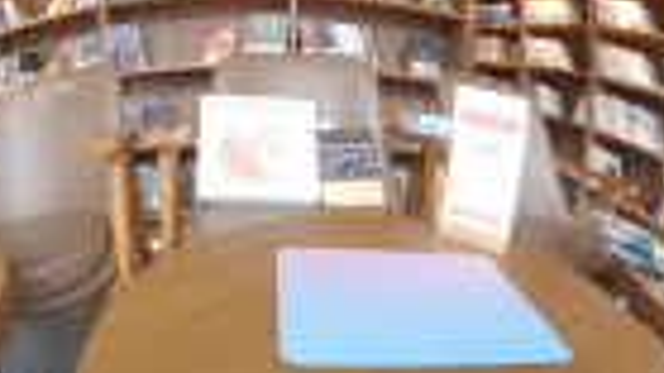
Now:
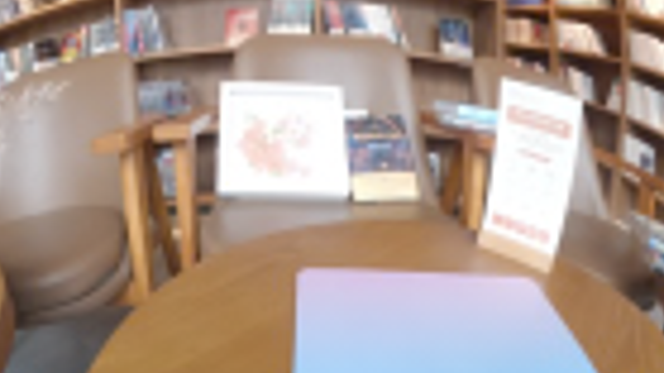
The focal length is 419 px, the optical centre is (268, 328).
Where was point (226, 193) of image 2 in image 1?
[205, 198]
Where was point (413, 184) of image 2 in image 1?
[379, 191]
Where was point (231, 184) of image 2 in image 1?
[209, 189]
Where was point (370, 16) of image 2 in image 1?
[341, 35]
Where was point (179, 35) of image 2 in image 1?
[158, 53]
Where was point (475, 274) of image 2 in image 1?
[435, 253]
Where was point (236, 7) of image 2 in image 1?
[214, 26]
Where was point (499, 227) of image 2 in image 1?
[456, 216]
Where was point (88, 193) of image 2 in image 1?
[72, 198]
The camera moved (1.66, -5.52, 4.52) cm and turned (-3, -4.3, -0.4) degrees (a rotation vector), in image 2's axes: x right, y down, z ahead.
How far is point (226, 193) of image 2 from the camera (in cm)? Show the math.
Match in image 1: (205, 198)
Lens distortion: small
With the camera's turn undone = (205, 198) rotated by (3, 4.3, 0.4) degrees = (237, 174)
Shift in y = 174 - 193 = -19 px
Pixels from centre = 174 - 328 = -154 px
Depth = (focal length · move down - pixels from centre · move ahead) / shift = (419 · (-5.52) - (-154) · 4.52) / (-19) = (-2312.88 - (-696.08)) / (-19) = -1616.8 / (-19) = 85.1 cm
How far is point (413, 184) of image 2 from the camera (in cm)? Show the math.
Match in image 1: (379, 191)
Lens distortion: too large to triangulate
Estimated depth ≈ 85.2 cm
